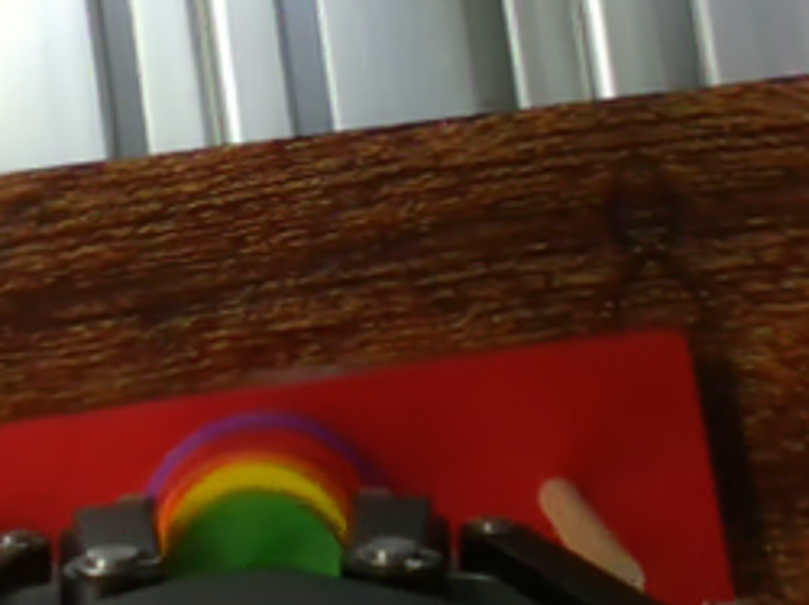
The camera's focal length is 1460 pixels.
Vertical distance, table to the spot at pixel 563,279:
0 mm
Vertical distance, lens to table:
302 mm
